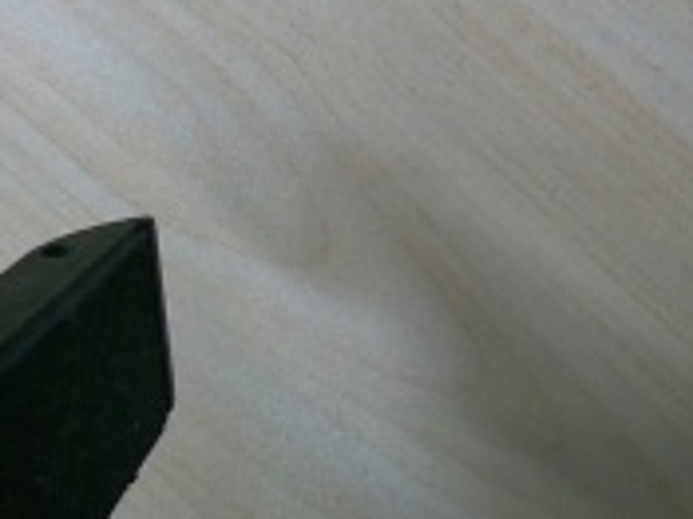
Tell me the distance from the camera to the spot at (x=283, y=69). 0.130 m.
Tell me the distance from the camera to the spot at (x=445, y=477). 0.134 m.
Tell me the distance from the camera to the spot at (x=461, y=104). 0.124 m.
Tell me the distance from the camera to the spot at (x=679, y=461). 0.124 m.
